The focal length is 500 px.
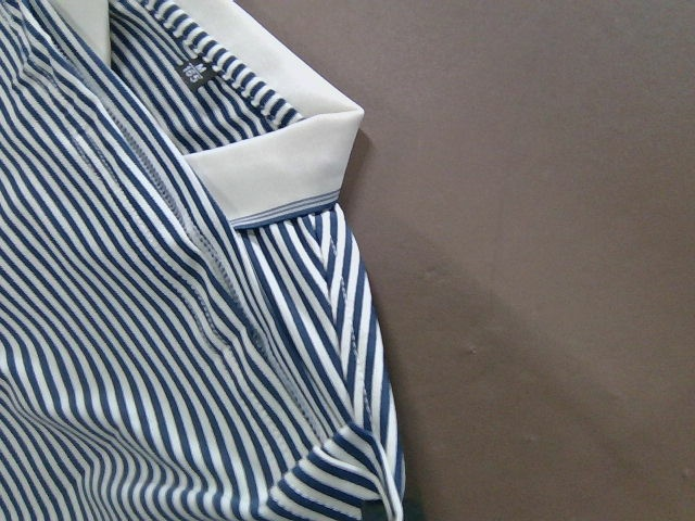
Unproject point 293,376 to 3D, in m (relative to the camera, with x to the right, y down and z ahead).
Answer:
(-0.023, 0.048, 0.205)

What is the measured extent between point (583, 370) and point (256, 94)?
0.18 metres

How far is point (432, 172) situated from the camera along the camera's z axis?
219 mm

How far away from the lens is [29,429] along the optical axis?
9.00 inches

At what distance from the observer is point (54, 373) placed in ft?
0.74

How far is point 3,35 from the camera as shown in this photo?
9.93 inches

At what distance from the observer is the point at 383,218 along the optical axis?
0.724ft

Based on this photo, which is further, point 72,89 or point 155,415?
point 72,89

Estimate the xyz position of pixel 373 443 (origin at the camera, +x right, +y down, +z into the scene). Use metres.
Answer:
(0.009, 0.069, 0.188)

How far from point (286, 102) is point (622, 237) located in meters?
0.15

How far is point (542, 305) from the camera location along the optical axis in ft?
0.67

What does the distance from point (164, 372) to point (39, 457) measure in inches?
2.88

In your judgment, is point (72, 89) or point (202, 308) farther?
point (72, 89)

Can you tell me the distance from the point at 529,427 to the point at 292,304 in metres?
0.11

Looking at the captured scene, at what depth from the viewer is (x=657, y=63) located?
209 millimetres

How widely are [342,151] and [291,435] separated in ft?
0.40

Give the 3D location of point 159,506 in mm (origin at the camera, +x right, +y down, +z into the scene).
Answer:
(-79, 103, 209)

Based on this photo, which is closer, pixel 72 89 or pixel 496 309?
pixel 496 309

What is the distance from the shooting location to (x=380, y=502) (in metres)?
0.19

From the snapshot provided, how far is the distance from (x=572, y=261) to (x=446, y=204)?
5.6 centimetres

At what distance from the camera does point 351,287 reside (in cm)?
20.5
